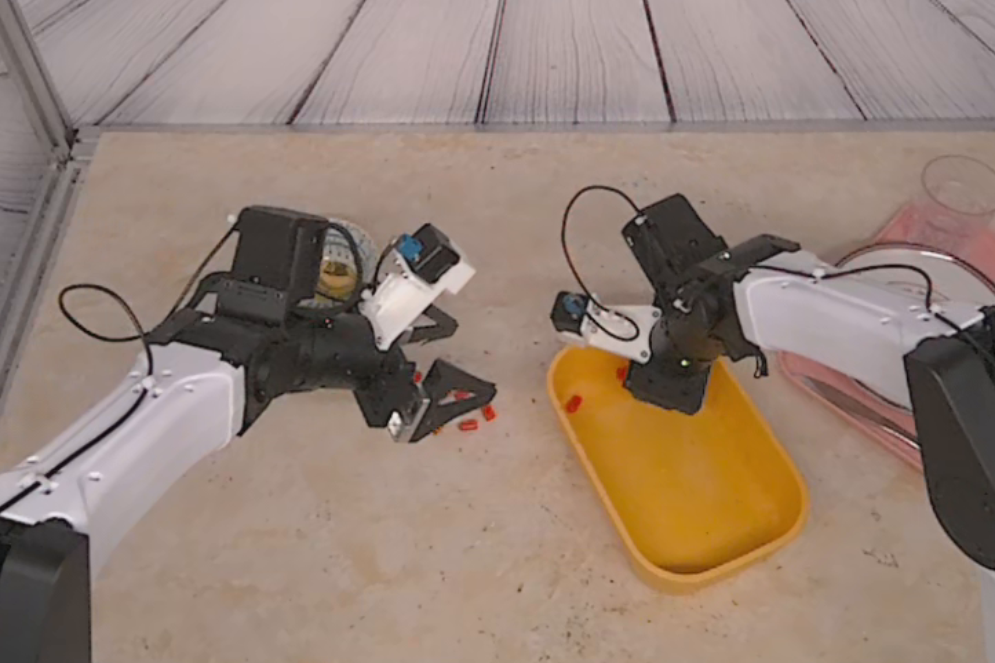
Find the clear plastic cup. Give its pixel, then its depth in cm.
(962, 201), 110.4 cm
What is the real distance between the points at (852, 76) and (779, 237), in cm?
53.6
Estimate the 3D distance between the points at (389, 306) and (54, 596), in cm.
36.0
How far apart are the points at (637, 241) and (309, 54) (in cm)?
51.4
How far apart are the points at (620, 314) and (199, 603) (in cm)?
43.4
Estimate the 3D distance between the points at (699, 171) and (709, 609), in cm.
50.5
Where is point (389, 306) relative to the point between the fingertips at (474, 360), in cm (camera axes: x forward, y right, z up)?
-7.7, -6.2, 5.1
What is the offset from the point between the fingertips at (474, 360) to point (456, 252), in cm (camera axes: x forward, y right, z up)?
-7.9, -1.2, 9.1
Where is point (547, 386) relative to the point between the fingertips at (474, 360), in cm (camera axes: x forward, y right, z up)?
9.9, 6.4, -3.9
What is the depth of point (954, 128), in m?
1.255
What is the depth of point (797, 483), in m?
0.881
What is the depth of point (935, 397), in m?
0.546
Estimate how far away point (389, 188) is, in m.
1.189
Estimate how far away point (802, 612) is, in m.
0.874
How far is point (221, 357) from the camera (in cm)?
62.7
